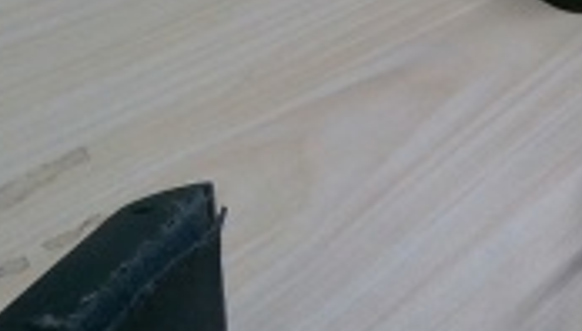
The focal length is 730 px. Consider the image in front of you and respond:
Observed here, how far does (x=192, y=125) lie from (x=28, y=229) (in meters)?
0.05

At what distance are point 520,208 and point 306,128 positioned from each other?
0.231ft

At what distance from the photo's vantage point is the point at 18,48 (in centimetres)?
26.2

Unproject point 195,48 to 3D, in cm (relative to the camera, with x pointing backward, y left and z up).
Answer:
(-25.7, 3.0, 3.9)

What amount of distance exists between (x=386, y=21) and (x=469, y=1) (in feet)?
0.12

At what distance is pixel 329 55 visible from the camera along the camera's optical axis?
252mm

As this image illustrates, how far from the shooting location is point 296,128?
0.23 metres

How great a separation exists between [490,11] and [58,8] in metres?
0.15

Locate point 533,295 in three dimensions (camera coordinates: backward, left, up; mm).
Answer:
(-182, -63, -34)

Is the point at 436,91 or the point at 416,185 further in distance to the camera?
the point at 436,91

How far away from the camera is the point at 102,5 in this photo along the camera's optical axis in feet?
0.91

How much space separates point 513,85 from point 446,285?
8.5 cm

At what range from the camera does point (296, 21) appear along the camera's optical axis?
0.27 m

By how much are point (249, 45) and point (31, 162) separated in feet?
0.26

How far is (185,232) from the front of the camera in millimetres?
88

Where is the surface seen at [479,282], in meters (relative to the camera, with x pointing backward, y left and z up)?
(-0.186, -0.050, -0.031)

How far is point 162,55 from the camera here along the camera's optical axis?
0.26 meters

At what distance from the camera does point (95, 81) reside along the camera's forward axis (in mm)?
248

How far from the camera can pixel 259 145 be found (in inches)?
8.85
